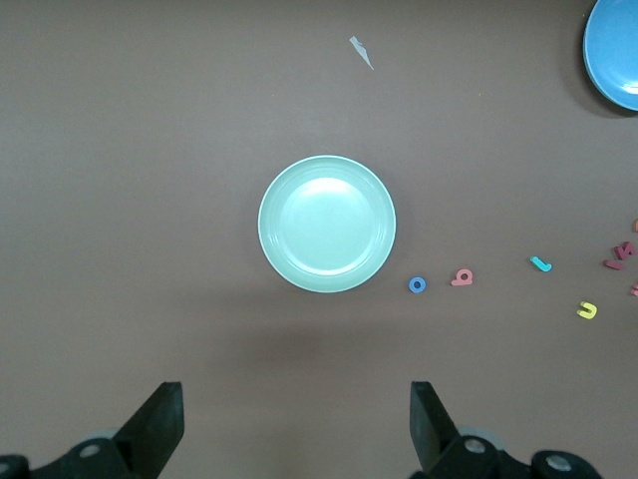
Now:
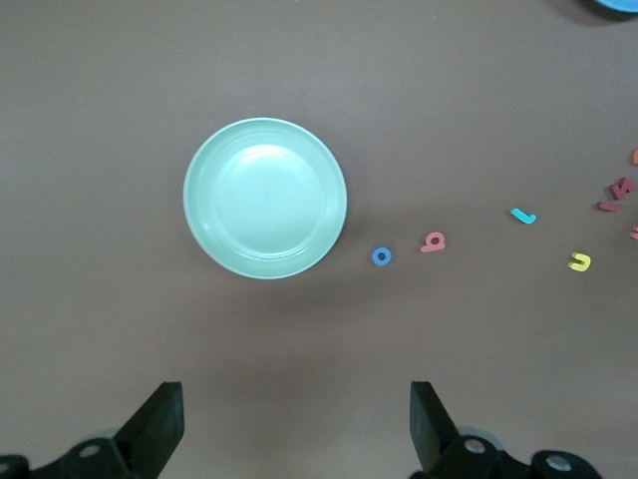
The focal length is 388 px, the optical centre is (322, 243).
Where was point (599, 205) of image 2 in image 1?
[605, 262]
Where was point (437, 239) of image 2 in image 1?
[466, 276]
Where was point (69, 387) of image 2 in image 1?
[120, 372]
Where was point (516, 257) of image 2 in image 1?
[532, 300]
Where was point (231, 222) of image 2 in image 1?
[293, 239]
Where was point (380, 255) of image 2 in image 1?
[416, 284]
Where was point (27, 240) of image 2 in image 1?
[113, 234]
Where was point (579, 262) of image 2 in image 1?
[587, 311]
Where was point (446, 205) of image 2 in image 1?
[476, 246]
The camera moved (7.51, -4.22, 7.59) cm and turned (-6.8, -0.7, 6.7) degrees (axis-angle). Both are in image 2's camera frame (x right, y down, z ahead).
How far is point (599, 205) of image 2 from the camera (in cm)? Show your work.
In image 1: (605, 262)
Lens distortion: small
With the camera's turn undone = (605, 262) rotated by (6.8, 0.7, -6.7) degrees = (612, 182)
Parallax in y = 182 - 205 = -23 px
Pixels from centre = 182 - 243 = -61 px
Depth = (focal length * move down - pixels from centre * move ahead) / parallax = (388 * (-4.22) - (-61) * 7.59) / (-23) = (-1637.36 - (-462.99)) / (-23) = -1174.37 / (-23) = 51.1 cm
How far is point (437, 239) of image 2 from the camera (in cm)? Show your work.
In image 1: (466, 276)
Lens distortion: small
With the camera's turn undone = (466, 276) rotated by (6.8, 0.7, -6.7) degrees = (472, 213)
Parallax in x = 472 - 437 = 35 px
Pixels from centre = 472 - 322 = 150 px
Depth = (focal length * move right - pixels from centre * move ahead) / parallax = (388 * 7.51 - 150 * 7.59) / 35 = (2913.88 - 1138.5) / 35 = 1775.38 / 35 = 50.7 cm
